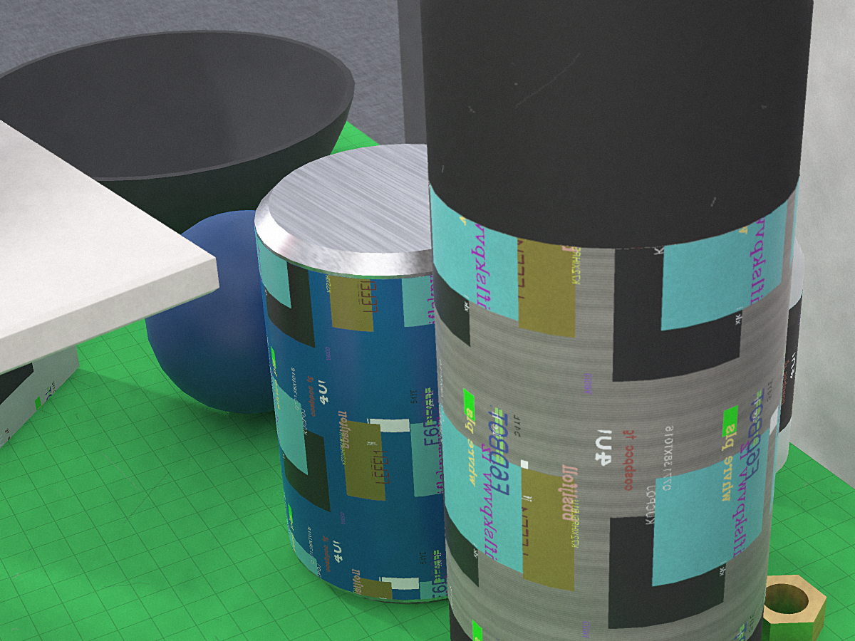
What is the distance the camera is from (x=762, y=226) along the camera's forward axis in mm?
300

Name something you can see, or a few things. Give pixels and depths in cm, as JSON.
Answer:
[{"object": "nut", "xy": [796, 609], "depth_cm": 42.2}]

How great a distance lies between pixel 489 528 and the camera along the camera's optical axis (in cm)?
33.8

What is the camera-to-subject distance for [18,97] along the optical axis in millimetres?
665

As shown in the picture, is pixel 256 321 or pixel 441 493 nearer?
pixel 441 493

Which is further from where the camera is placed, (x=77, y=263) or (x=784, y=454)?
(x=784, y=454)

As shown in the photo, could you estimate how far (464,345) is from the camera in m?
0.321

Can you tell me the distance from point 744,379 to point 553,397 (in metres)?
0.040

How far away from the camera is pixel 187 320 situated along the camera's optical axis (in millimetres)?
485

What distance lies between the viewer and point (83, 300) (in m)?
0.262

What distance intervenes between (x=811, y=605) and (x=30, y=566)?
222mm

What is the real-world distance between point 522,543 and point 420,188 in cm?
11.6

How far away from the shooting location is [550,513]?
325 millimetres

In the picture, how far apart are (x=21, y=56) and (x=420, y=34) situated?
1.097m

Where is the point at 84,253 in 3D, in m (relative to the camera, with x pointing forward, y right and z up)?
(0.276, -0.061, 0.012)

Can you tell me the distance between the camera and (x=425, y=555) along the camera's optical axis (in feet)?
1.383

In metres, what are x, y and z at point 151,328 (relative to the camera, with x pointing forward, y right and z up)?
(0.499, -0.088, -0.003)

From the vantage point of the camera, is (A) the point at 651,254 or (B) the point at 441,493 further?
(B) the point at 441,493
